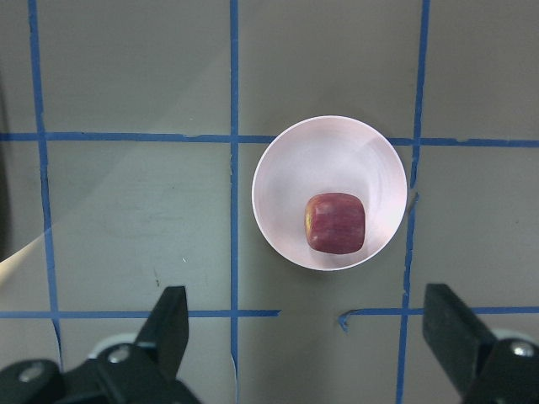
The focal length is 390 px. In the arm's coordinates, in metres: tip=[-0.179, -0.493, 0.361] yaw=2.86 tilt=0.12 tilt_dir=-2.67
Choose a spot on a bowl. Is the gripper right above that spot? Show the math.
Bowl: at (324, 155)
Where the gripper would land: (268, 198)
Offset right in the image: about 0.073 m
Offset up in the image: about 0.052 m
Image right, in the arm's axes = (cos(yaw), sin(yaw)) = (cos(2.86), sin(2.86)) = (-0.961, 0.278)
Image up, in the arm's axes = (-sin(yaw), cos(yaw)) = (-0.278, -0.961)
Move = offset right * image right + offset up * image up = 0.073 * (-0.961, 0.278) + 0.052 * (-0.278, -0.961) = (-0.085, -0.030) m
Goal = tip + move = (-0.179, -0.493) + (-0.085, -0.030) = (-0.264, -0.523) m
Length of the move = sqrt((-0.085)^2 + (-0.030)^2) = 0.090 m
Lined up (within 0.02 m)? 0.090 >= 0.02, so no
